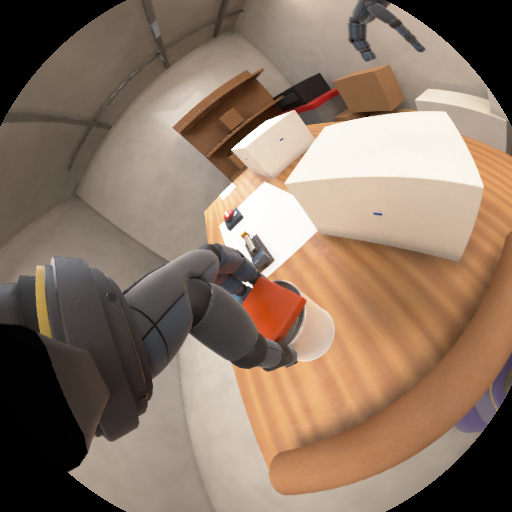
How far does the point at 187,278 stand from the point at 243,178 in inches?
48.85

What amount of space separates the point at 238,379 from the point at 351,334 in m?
0.29

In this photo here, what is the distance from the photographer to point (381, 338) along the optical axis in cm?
21.9

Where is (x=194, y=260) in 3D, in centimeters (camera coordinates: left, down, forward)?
(3.2, 0.2, 8.5)

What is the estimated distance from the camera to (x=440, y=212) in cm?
14.0

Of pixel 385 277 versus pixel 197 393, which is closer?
pixel 385 277

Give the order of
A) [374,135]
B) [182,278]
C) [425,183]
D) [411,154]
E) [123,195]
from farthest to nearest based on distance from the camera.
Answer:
[123,195], [374,135], [411,154], [425,183], [182,278]

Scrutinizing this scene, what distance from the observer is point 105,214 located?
2113 millimetres

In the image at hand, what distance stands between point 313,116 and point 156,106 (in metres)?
2.19

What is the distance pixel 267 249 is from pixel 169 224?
263.6 centimetres

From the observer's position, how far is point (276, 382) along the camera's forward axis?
11.66 inches

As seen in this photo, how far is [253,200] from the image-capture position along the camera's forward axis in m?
0.83

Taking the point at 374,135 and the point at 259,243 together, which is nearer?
the point at 374,135

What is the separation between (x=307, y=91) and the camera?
1.22 m

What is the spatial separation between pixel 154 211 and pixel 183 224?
1.835ft

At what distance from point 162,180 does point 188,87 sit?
154.7 cm

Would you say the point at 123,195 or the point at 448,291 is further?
the point at 123,195

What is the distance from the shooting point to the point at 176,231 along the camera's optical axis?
2760mm

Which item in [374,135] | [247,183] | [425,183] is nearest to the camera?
[425,183]

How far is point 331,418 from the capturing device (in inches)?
7.31

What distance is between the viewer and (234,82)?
142.8 cm

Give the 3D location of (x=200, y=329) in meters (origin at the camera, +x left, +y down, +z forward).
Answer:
(0.023, 0.031, 0.066)

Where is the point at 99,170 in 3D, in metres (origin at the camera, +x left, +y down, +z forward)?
(2.495, -1.363, 1.704)
